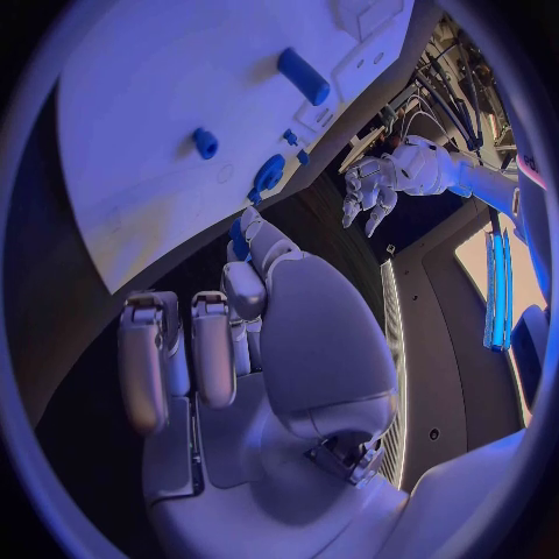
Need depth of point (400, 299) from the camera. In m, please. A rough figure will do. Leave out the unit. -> 1.80
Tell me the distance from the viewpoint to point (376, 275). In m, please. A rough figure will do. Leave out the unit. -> 2.30
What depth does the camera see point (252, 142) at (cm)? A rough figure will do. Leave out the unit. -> 14
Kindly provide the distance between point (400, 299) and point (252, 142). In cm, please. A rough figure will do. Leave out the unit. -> 247
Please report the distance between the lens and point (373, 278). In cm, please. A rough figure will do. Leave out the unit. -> 210
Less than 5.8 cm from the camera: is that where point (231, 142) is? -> No.
